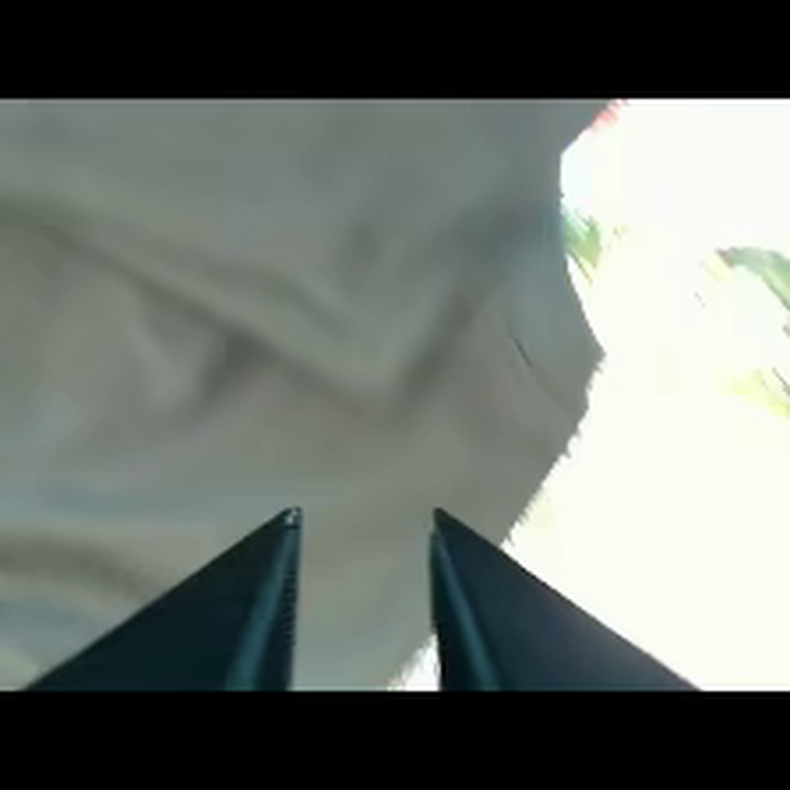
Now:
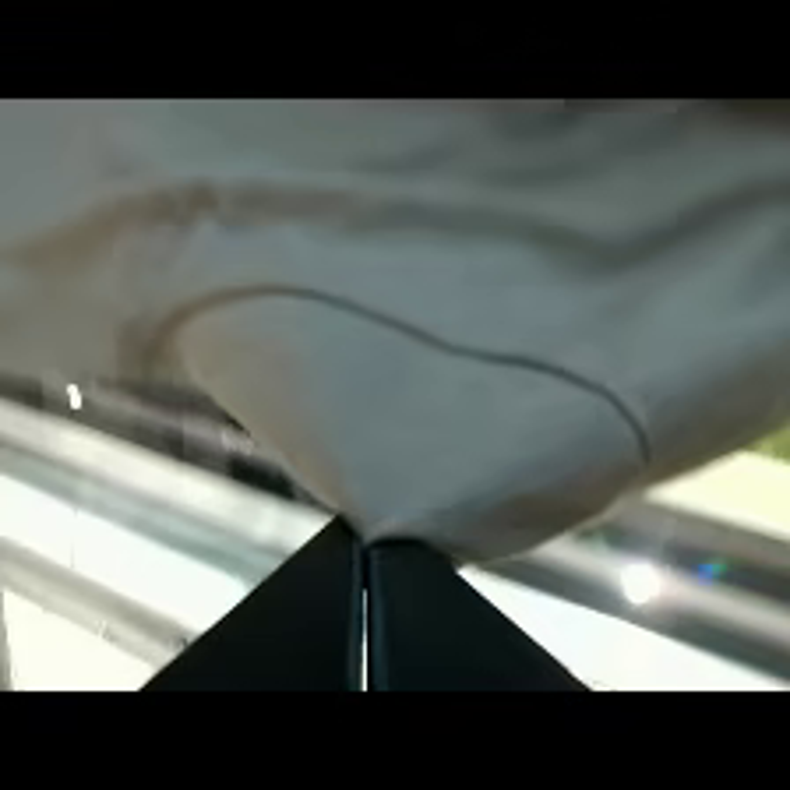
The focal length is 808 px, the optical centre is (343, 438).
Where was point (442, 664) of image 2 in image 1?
on the gripper
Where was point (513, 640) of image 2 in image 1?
on the gripper
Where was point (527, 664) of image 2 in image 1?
on the gripper
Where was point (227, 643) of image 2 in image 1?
on the gripper
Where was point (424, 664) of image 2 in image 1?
on the gripper
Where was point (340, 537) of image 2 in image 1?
on the gripper
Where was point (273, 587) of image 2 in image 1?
on the gripper
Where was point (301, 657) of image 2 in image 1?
on the gripper
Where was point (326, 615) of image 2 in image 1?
on the gripper
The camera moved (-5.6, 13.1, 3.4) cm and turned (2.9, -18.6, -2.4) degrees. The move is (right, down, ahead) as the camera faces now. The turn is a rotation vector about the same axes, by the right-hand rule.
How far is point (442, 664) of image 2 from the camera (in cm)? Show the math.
Match in image 1: it moves with the camera, so can't triangulate
Depth ≈ 10.4 cm
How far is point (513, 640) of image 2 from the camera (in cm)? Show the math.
Match in image 1: it moves with the camera, so can't triangulate
Depth ≈ 11.0 cm
